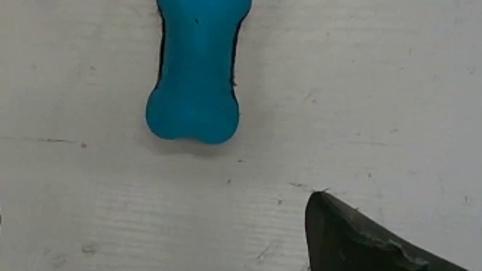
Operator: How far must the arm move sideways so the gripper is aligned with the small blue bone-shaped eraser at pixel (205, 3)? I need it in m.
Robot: right by 0.018 m
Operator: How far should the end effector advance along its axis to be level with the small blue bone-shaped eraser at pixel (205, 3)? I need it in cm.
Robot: ~10.7 cm
